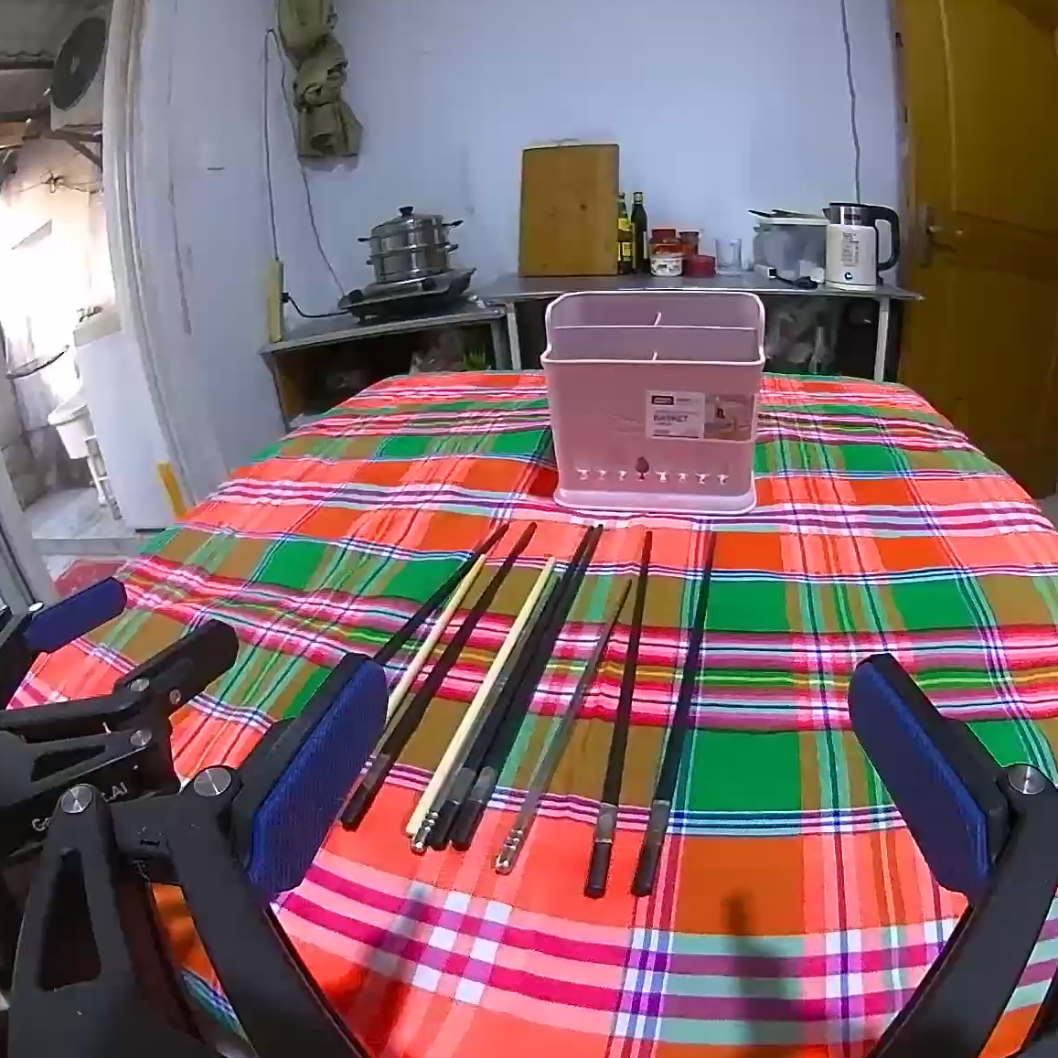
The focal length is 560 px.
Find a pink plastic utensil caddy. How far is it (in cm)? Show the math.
Location: (655, 401)
Edge pixels: (549, 399), (757, 402)
Size in pixels = √((757 − 549)² + (402 − 399)²) = 208 px
True size ≈ 13.7 cm
Distance = focal length × true size / size in pixels = 560 × 13.7 / 208 = 36.9 cm
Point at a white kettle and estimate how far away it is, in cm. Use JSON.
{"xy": [856, 246], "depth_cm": 125.6}
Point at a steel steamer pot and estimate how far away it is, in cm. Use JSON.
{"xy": [412, 246], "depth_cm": 140.3}
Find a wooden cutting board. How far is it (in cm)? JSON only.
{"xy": [568, 209], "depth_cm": 160.5}
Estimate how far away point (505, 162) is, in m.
1.571
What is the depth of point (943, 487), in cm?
38.7
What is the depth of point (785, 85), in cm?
140.8
